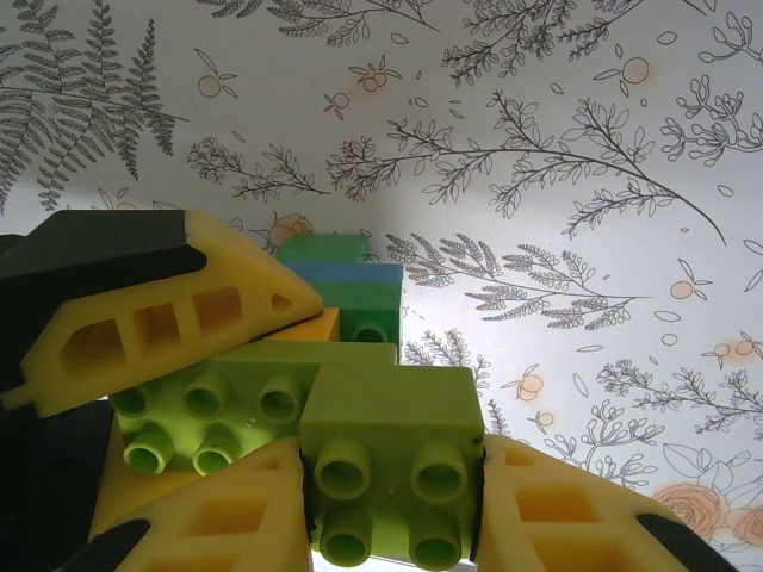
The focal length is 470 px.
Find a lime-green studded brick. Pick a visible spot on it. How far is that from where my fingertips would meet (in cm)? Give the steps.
Where the fingertips would meet: at (390, 462), depth ≈ 9.3 cm
Lime-green studded brick: at (197, 417), depth ≈ 9.9 cm
Ahead = object depth - fingertip depth = 9.9 - 9.3 = 0.6 cm
Right of the fingertips ≈ -4.1 cm
Down from the fingertips ≈ -0.7 cm
Total distance = √(ahead² + right² + down²) = √(0.6² + (-4.1)² + (-0.7)²) = 4.2 cm
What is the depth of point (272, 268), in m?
0.11
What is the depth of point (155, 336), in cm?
9.3
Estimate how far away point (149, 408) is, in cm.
9.9
